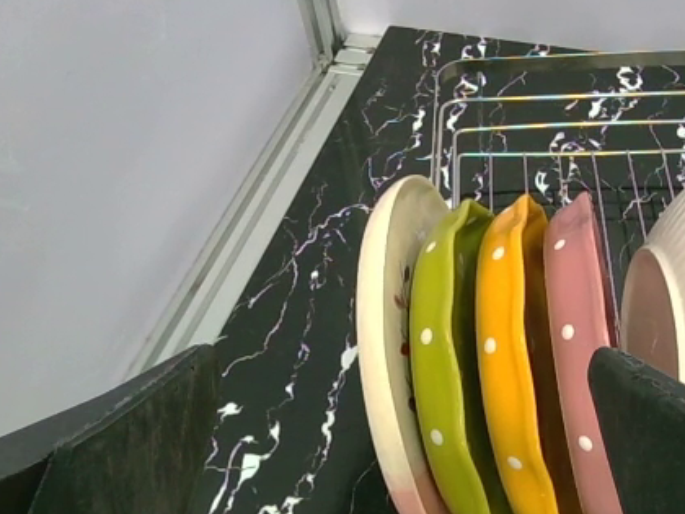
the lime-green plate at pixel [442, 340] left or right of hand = Right.
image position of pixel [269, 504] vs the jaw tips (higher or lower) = Lower.
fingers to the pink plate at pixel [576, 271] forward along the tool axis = 10.9 centimetres.
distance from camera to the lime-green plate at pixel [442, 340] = 27.5 centimetres.
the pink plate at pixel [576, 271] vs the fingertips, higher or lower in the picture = Higher.
